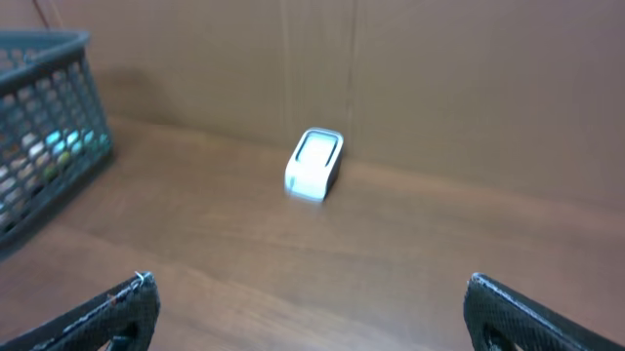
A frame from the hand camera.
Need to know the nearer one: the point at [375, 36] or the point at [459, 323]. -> point at [459, 323]
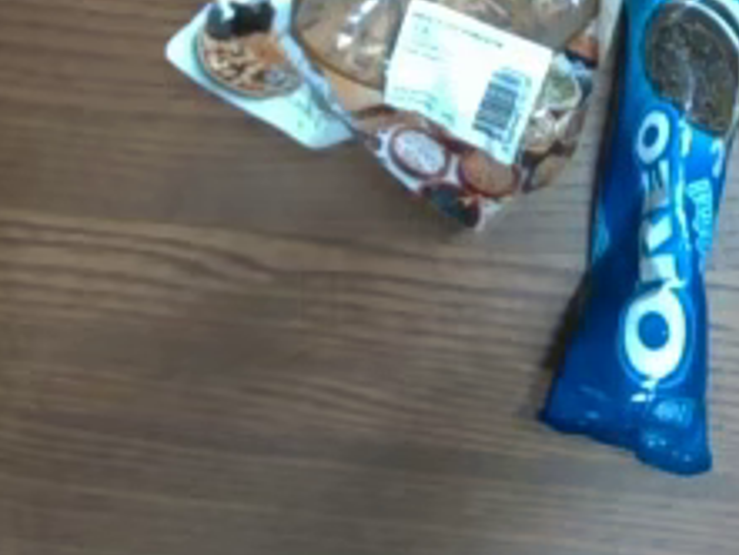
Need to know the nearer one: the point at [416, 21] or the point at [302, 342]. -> point at [416, 21]
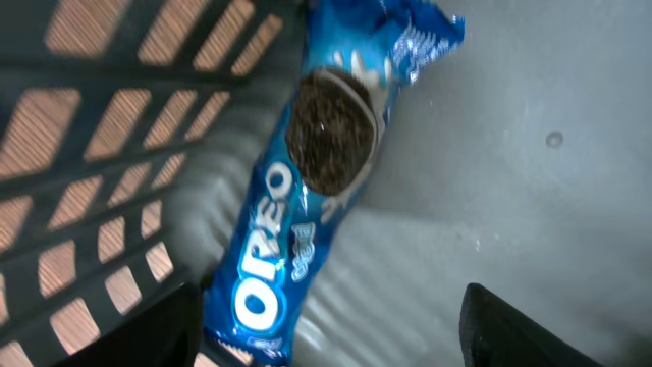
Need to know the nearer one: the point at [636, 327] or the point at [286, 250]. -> point at [286, 250]
